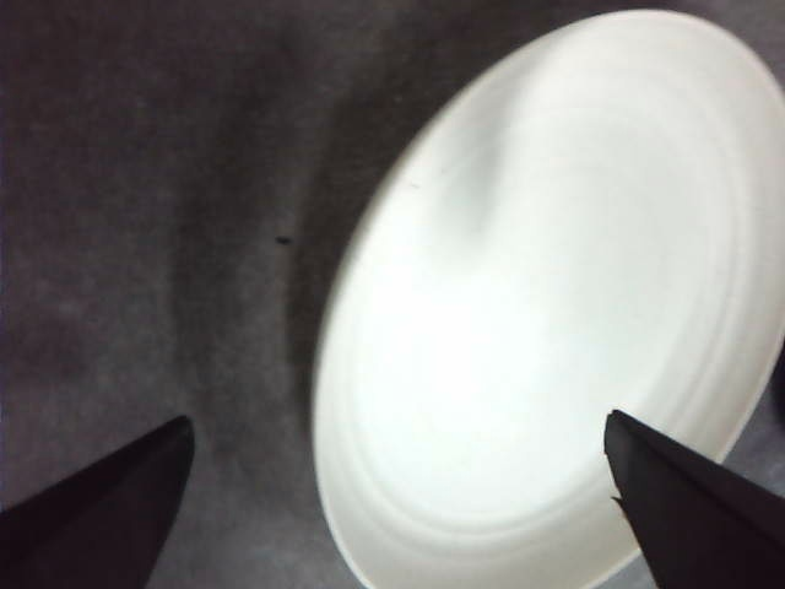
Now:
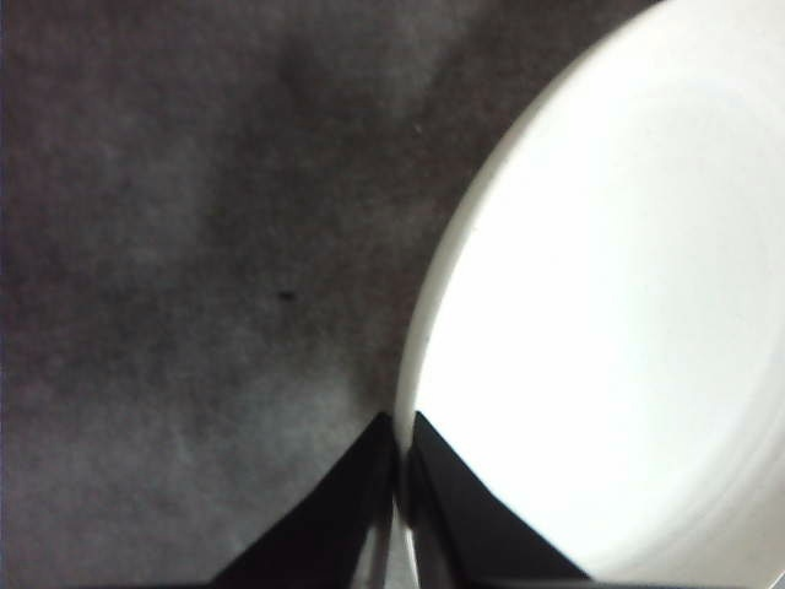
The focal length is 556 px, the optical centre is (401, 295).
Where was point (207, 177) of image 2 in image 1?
[218, 130]
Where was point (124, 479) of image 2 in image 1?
[140, 394]
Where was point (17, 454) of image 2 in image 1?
[50, 362]
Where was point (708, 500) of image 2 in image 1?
hidden
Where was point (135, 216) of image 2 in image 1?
[157, 159]
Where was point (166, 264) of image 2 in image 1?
[181, 203]
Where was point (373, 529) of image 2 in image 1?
on the gripper
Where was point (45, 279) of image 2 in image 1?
[82, 208]
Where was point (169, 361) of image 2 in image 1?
[182, 289]
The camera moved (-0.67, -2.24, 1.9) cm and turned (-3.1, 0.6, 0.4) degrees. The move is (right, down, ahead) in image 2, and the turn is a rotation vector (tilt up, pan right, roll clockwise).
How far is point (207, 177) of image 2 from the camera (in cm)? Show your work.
Match in image 1: (218, 130)
Lens distortion: small
With the camera's turn undone = (218, 130) rotated by (3.1, -0.6, -0.4) degrees = (207, 97)
Shift in y = 97 - 177 = -80 px
Pixels from centre = 97 - 295 = -198 px
Depth = (focal length * move down - pixels from centre * move ahead) / shift = (556 * (-2.24) - (-198) * 1.9) / (-80) = (-1245.44 - (-376.2)) / (-80) = -869.24 / (-80) = 10.9 cm
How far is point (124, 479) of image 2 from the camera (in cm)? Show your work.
Match in image 1: (140, 394)
Lens distortion: small
With the camera's turn undone = (140, 394) rotated by (3.1, -0.6, -0.4) degrees = (136, 365)
Shift in y = 365 - 479 = -114 px
Pixels from centre = 365 - 295 = 70 px
Depth = (focal length * move down - pixels from centre * move ahead) / shift = (556 * (-2.24) - 70 * 1.9) / (-114) = (-1245.44 - 133) / (-114) = -1378.44 / (-114) = 12.1 cm
